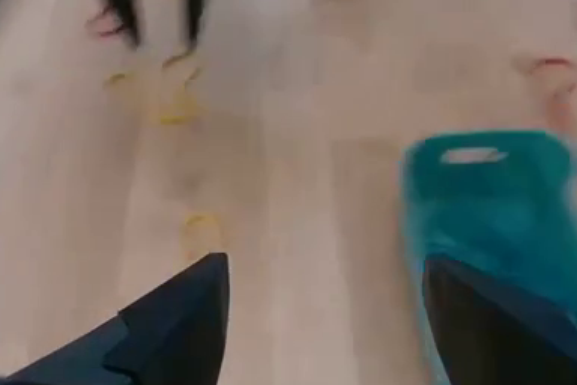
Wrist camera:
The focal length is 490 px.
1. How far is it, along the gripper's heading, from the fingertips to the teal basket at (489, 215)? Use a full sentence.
The axial distance from the jaws to the teal basket at (489, 215) is 19 cm.
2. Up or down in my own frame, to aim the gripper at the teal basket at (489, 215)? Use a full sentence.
To aim directly at the teal basket at (489, 215), the end effector must shift, in its own frame, down.
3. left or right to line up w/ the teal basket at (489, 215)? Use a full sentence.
Relative to my fingers, the teal basket at (489, 215) is on my right.
